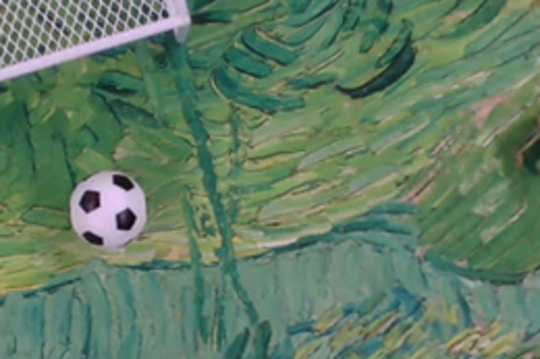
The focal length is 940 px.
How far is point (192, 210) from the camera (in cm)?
44.7
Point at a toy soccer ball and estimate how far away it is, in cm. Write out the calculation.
Position in the image: (106, 206)
Opposite edges: (71, 210), (146, 210)
Span in the image = 146 - 71 = 75 px
Real span ≈ 3.3 cm
Distance = focal length · real span / span in the image = 940 · 3.3 / 75 = 41.4 cm
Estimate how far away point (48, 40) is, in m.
0.440
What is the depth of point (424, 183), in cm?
45.0
